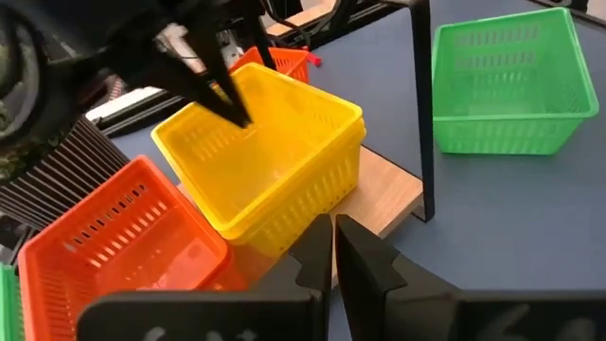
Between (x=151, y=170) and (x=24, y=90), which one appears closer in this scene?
(x=24, y=90)

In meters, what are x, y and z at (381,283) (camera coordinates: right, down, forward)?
(0.015, 0.022, 0.061)

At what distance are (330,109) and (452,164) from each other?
5.52 inches

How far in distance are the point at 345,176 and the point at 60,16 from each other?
171 millimetres

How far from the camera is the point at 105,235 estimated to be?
256 mm

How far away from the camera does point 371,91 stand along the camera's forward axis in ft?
1.261

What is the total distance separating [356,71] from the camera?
0.421 meters

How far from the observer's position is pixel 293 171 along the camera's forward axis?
0.172 m

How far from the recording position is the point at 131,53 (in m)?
0.165

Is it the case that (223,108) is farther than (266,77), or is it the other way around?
(266,77)

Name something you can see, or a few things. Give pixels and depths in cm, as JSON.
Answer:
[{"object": "shelf", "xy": [388, 185], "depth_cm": 23.9}, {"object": "yellow basket", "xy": [266, 161], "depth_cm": 28.2}]

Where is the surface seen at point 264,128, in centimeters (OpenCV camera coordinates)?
(-4.0, -4.3, 29.7)

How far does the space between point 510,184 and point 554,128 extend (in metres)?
0.052

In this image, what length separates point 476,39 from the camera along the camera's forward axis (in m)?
0.324

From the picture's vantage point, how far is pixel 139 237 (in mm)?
275

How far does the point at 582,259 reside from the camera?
0.202 meters

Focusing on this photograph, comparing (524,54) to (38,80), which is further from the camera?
(524,54)

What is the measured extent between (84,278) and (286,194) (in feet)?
0.660
